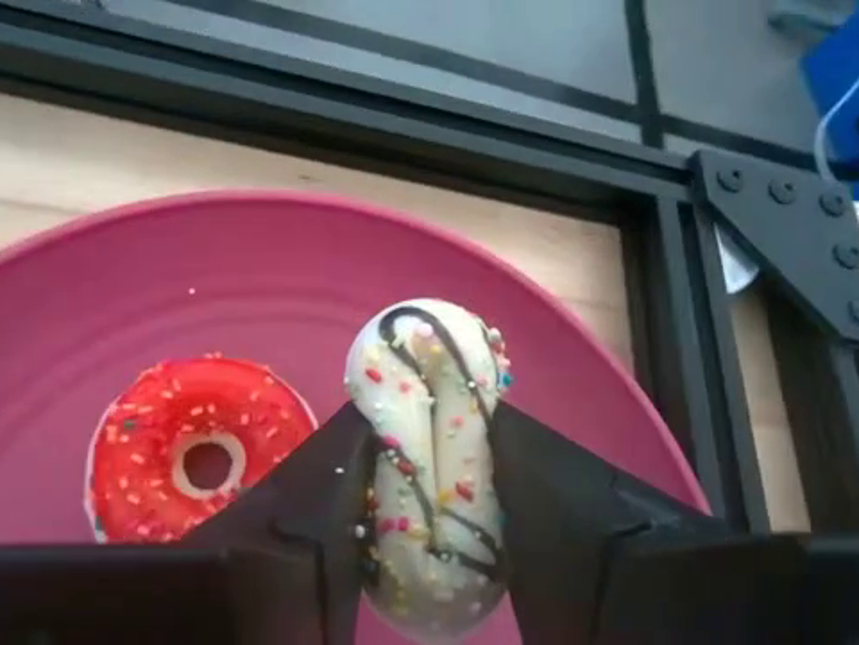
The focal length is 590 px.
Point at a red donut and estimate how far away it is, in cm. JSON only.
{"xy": [212, 400], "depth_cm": 12.3}
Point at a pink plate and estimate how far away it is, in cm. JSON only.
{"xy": [240, 275], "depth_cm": 13.7}
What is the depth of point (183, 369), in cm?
12.3
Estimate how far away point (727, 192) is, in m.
0.191
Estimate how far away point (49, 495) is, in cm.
12.0
